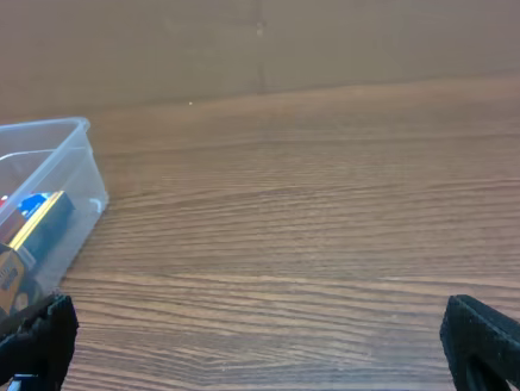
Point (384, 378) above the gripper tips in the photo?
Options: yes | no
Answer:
no
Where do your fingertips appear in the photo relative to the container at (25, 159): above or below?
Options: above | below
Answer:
below
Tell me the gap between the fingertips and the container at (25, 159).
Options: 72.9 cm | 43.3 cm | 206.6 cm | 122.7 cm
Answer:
43.3 cm
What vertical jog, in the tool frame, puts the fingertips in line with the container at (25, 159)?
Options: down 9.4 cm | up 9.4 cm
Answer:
down 9.4 cm
